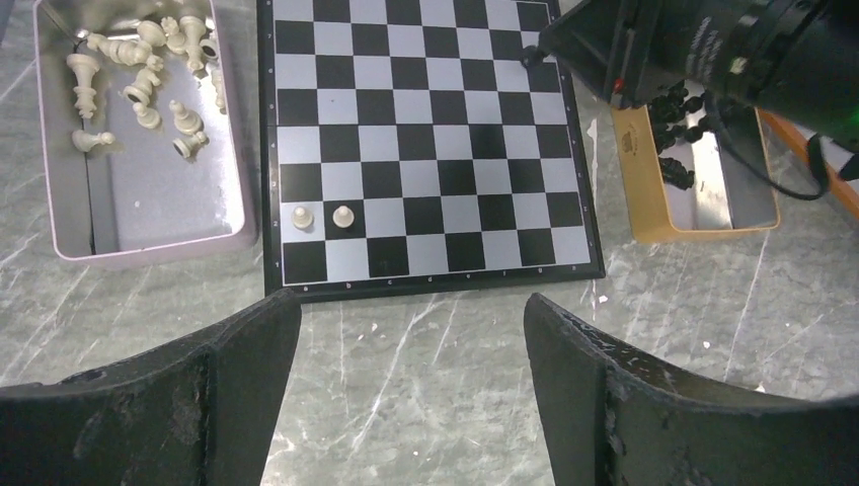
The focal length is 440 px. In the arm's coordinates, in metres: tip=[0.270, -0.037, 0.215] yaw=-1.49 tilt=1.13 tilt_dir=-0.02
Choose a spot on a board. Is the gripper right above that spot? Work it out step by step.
Board: at (421, 136)
Going straight down, the gripper lands at: (366, 325)
Error right in the picture: about 0.038 m
Error up in the picture: about 0.157 m
Picture right, in the arm's axes = (cos(yaw), sin(yaw)) = (cos(-1.49), sin(-1.49)) = (0.081, -0.997)
Picture up, in the arm's axes = (-sin(yaw), cos(yaw)) = (0.997, 0.081)
Move = error right * picture right + error up * picture up = 0.038 * (0.081, -0.997) + 0.157 * (0.997, 0.081) = (0.160, -0.025) m
Target = tip + move = (0.270, -0.037) + (0.160, -0.025) = (0.430, -0.062) m
Length of the move = sqrt(0.160^2 + (-0.025)^2) = 0.162 m
Lined up (within 0.02 m)? 0.162 >= 0.02, so no
